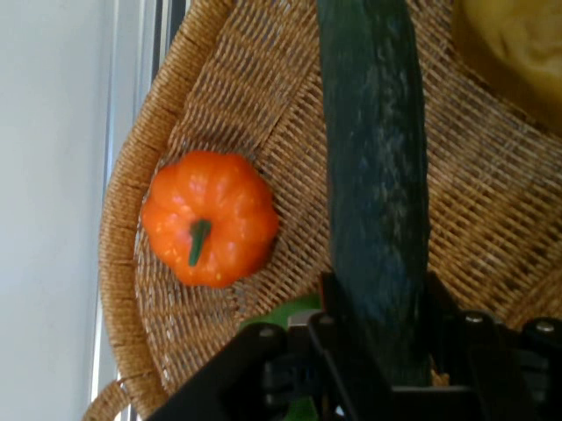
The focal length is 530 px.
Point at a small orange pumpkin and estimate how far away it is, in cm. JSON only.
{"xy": [208, 217], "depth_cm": 29.3}
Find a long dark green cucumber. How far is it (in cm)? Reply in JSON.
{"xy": [373, 176], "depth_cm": 15.6}
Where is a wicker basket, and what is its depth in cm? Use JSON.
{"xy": [220, 96], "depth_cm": 31.3}
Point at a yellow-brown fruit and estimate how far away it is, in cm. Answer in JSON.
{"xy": [518, 43], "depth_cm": 22.7}
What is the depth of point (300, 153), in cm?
32.6
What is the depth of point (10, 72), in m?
0.392
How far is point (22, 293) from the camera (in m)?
0.431
